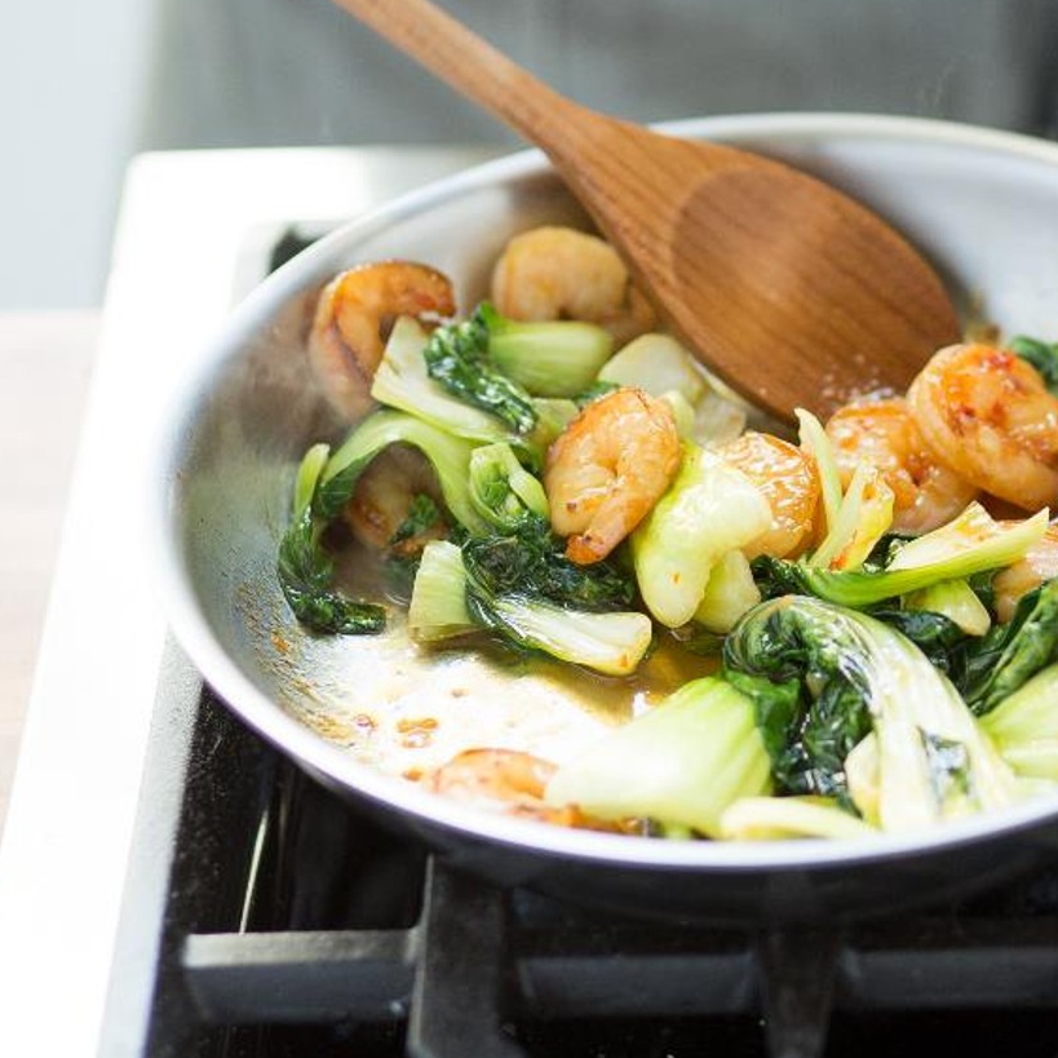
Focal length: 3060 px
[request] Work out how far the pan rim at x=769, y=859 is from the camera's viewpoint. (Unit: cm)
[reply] 55.2 centimetres
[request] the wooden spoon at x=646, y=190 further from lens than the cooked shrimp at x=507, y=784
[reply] Yes
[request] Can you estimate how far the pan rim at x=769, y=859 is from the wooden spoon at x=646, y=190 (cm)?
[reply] 21.2 centimetres
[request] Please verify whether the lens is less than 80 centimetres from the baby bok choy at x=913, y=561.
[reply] Yes
